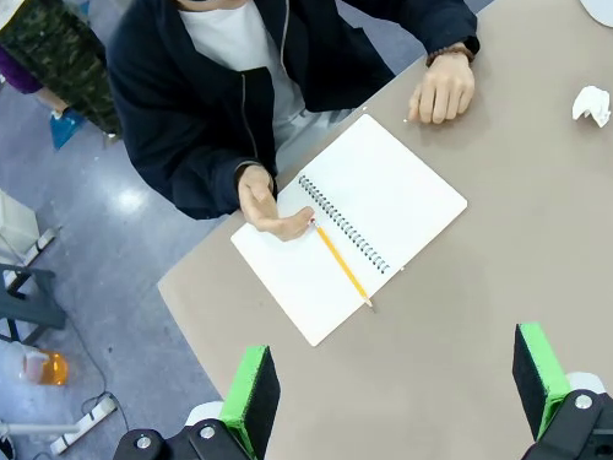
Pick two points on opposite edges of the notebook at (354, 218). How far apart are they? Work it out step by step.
Actual span ≈ 28.0 cm
Edge pixels: (272, 295), (420, 158)
Span in pixels = sqrt((420 - 272)^2 + (295 - 158)^2) = 202 px
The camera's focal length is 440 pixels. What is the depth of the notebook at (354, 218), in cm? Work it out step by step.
Depth = focal length * actual span / span in pixels = 440 * 28.0 / 202 = 61.0 cm
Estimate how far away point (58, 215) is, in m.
1.92
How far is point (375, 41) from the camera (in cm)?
181.7
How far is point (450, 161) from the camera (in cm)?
60.5
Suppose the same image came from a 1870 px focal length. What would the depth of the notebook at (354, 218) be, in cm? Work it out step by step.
Depth = focal length * actual span / span in pixels = 1870 * 28.0 / 202 = 259.2 cm
